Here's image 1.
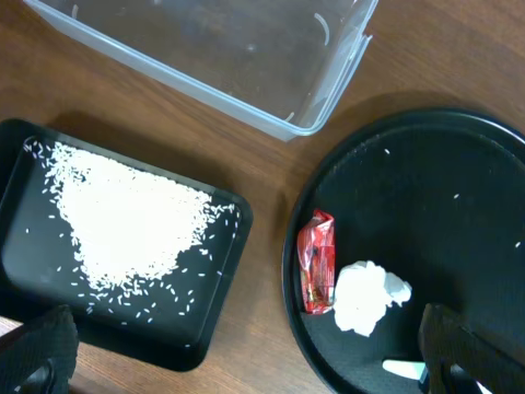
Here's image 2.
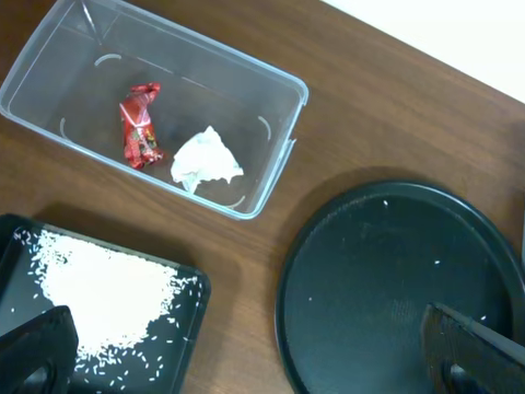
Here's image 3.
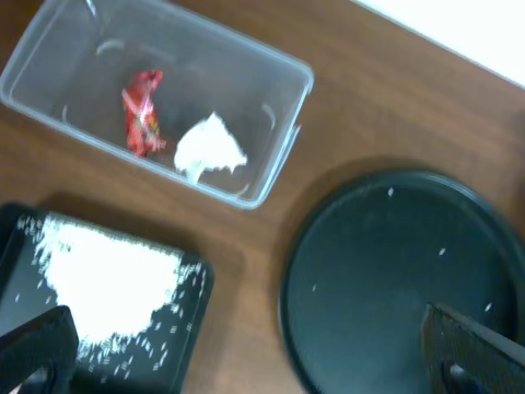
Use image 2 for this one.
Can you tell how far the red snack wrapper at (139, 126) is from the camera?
45 cm.

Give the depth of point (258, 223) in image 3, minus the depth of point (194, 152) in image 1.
9 cm.

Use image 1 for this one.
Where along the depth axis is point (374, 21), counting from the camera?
42 cm.

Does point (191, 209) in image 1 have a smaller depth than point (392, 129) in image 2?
Yes.

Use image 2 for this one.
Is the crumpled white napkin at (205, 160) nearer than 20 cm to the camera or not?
No.

